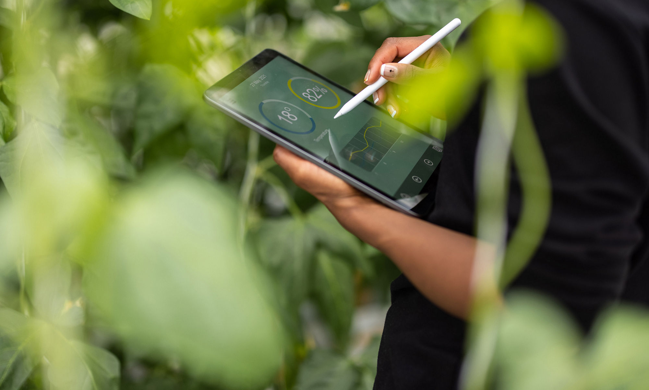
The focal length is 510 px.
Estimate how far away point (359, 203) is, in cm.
49.6
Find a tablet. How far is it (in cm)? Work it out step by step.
Pixel: (326, 137)
Opposite edges: (229, 75), (433, 186)
Size in pixels = sqrt((433 - 229)**2 + (186 - 75)**2) = 232 px
Actual size ~ 23.8 cm
Depth = focal length * actual size / size in pixels = 510 * 23.8 / 232 = 52.3 cm
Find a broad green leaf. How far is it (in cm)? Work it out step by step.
Pixel: (335, 294)
Opposite edges: (326, 251), (344, 347)
Size in pixels = sqrt((344 - 326)**2 + (347 - 251)**2) = 98 px
Actual size ~ 11.8 cm
Depth = focal length * actual size / size in pixels = 510 * 11.8 / 98 = 61.4 cm
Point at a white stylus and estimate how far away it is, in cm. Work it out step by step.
Pixel: (403, 60)
Opposite edges: (333, 118), (459, 20)
Size in pixels = sqrt((459 - 333)**2 + (118 - 20)**2) = 160 px
Actual size ~ 15.6 cm
Depth = focal length * actual size / size in pixels = 510 * 15.6 / 160 = 49.7 cm
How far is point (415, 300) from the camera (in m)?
0.437
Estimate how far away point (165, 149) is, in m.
0.528
